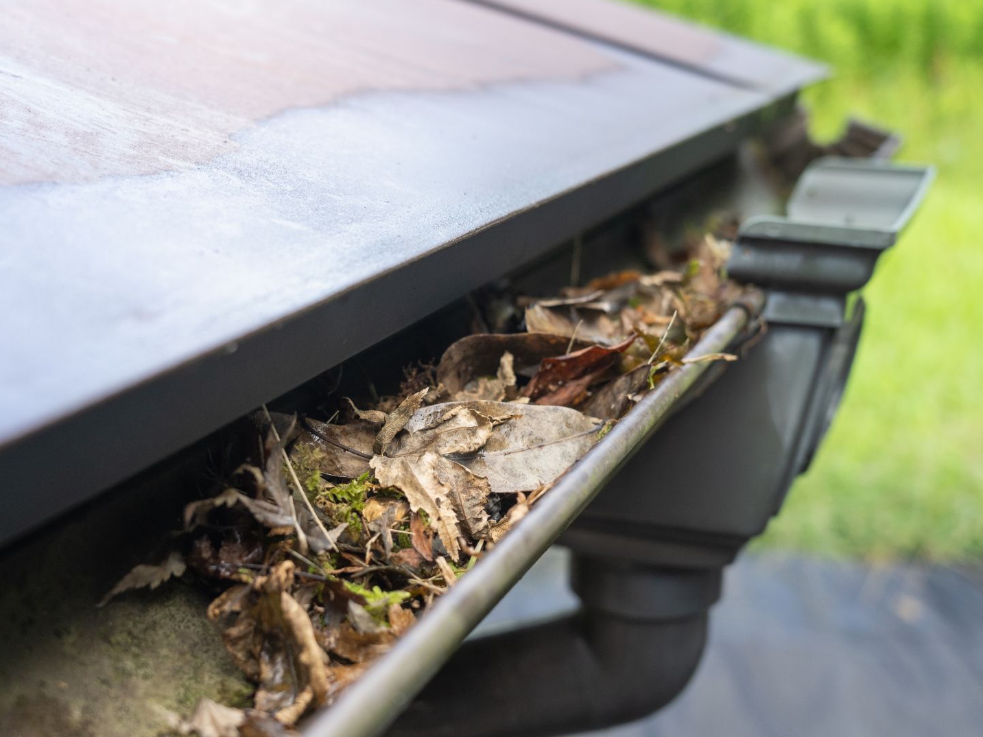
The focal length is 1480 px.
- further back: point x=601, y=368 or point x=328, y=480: point x=601, y=368
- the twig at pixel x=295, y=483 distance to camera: 575 millimetres
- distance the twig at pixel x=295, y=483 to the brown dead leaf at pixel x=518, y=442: 100 millimetres
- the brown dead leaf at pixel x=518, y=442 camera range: 619 millimetres
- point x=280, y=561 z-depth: 556 millimetres
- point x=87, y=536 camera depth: 539 millimetres
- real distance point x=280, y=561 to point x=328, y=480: 52 millimetres
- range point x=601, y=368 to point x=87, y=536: 262 millimetres
